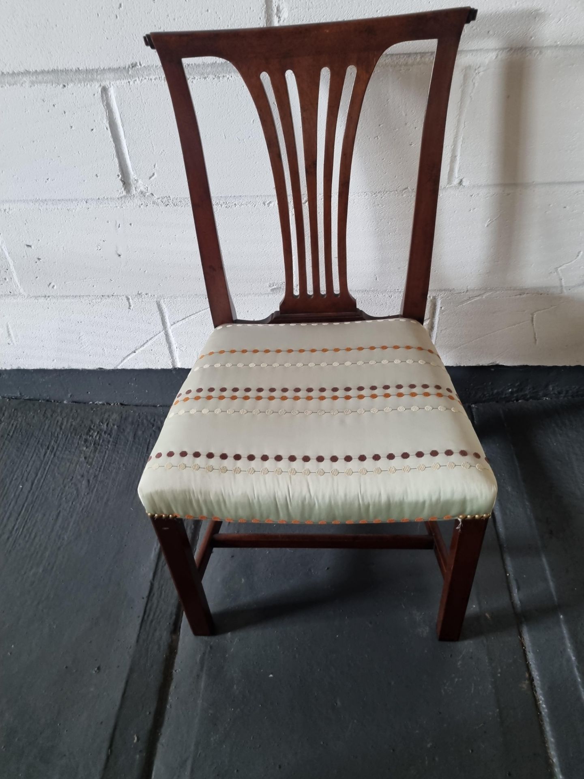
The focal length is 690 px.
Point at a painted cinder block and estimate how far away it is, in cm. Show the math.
Location: (248, 143)
Edge pixels: (127, 138), (454, 127)
Apparent size = sqrt((454 - 127)^2 + (138 - 127)^2) = 327 px
Actual size: about 59.8 cm
Depth = focal length * actual size / apparent size = 690 * 59.8 / 327 = 126.2 cm
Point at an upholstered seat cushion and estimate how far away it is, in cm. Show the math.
Location: (319, 431)
Edge pixels: (160, 434), (472, 431)
Apparent size = sqrt((472 - 160)^2 + (434 - 431)^2) = 312 px
Actual size: about 44.9 cm
Depth = focal length * actual size / apparent size = 690 * 44.9 / 312 = 99.3 cm
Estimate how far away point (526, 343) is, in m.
1.56
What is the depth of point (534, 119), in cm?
122.9
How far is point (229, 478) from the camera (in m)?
0.97
